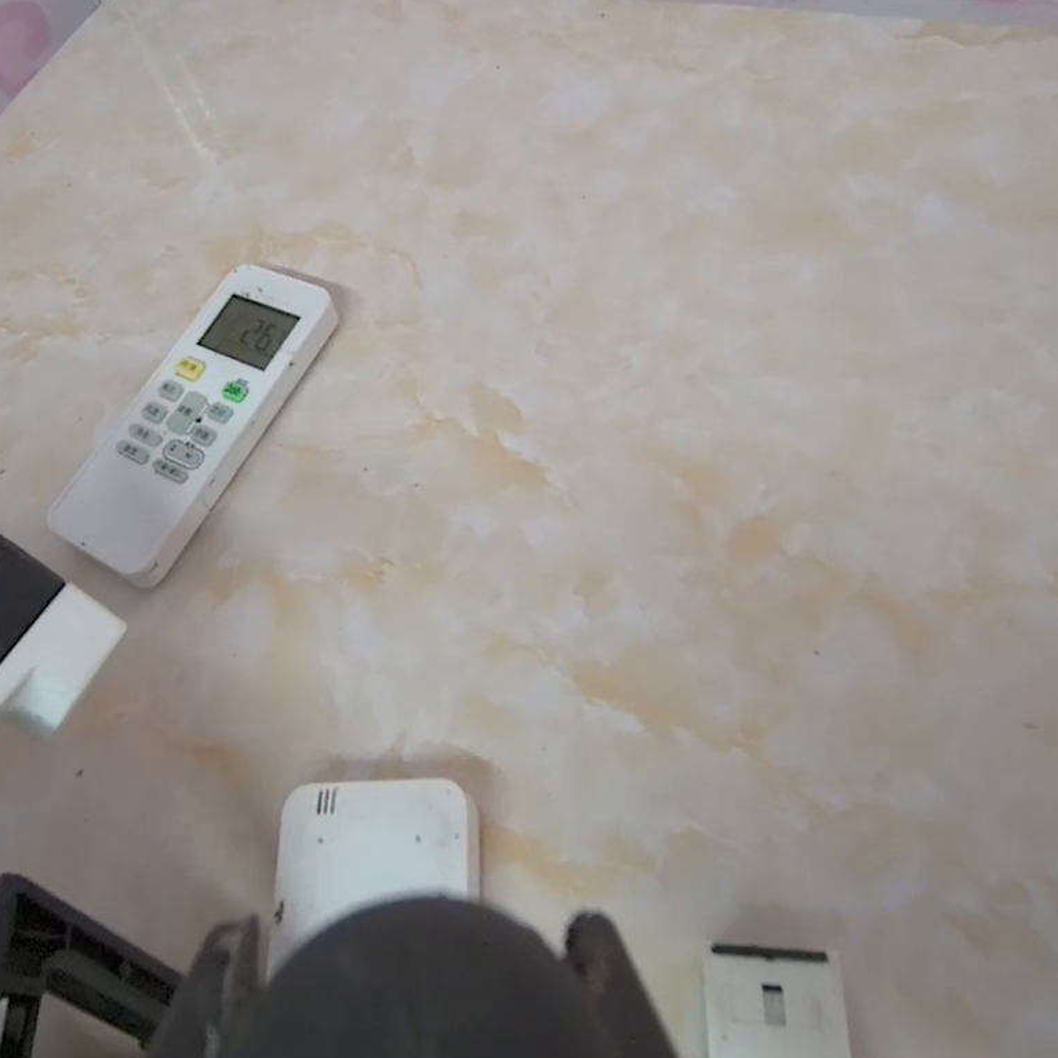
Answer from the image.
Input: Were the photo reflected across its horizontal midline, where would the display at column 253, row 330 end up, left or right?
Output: Left.
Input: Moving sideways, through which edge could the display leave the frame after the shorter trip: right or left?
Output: Left.
